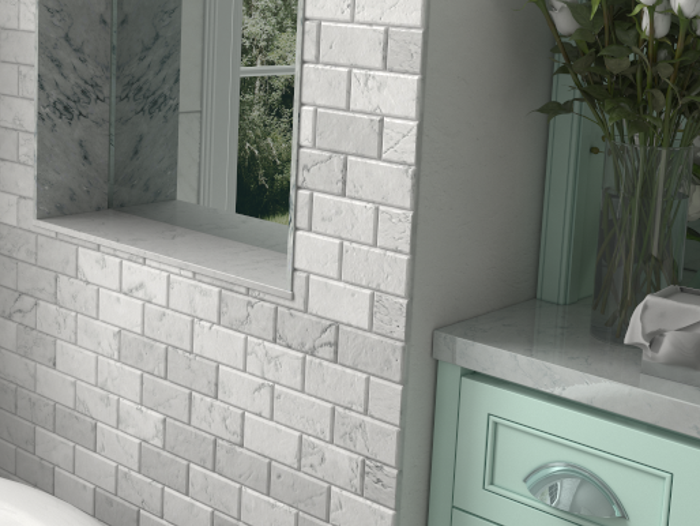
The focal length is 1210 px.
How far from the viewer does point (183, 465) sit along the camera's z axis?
86.8 inches

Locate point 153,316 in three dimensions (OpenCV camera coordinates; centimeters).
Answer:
(-36, 10, 220)

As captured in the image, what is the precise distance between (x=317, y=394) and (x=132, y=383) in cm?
47

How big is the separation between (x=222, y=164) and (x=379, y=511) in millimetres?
744

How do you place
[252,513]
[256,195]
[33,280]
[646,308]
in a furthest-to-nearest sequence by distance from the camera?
[33,280] > [256,195] > [252,513] > [646,308]

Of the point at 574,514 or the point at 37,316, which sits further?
the point at 37,316

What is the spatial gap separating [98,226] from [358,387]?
0.73 m

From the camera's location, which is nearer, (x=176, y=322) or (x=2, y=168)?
(x=176, y=322)

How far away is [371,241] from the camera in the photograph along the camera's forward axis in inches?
72.4

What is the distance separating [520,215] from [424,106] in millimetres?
348

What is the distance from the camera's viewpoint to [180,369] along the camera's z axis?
7.12 ft

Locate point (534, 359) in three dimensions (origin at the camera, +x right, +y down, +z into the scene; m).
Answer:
(0.27, 0.14, 1.76)

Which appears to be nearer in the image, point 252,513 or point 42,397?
point 252,513

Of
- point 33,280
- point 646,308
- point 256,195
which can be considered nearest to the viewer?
point 646,308

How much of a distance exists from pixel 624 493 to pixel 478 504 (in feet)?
0.82

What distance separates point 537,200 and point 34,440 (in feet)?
3.84

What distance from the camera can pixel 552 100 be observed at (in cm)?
201

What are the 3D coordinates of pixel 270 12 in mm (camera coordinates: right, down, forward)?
(-144, -451, 2151)

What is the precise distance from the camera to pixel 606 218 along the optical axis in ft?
6.01

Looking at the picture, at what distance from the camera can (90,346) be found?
234cm

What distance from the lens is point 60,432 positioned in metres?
2.44

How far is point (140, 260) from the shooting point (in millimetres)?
2201

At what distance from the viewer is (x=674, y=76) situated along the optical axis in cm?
169
